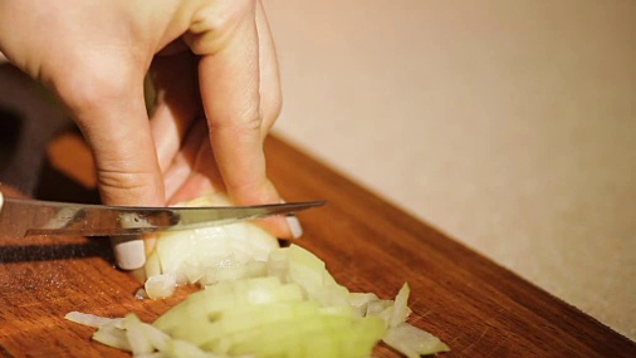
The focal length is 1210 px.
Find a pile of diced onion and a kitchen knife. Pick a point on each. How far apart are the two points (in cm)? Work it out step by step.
Pile of diced onion: pixel (259, 318), depth ≈ 39.8 cm
Kitchen knife: pixel (88, 219), depth ≈ 41.8 cm
Offset in the image plane ≈ 6.7 cm
Depth offset = 41.8 - 39.8 = 2.0 cm
Distance = sqrt(offset in the image plane^2 + depth offset^2) = sqrt(6.7^2 + 2.0^2) = 7.0 cm
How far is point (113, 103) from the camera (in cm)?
41.5
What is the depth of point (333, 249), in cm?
48.9
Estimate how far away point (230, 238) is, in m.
0.455
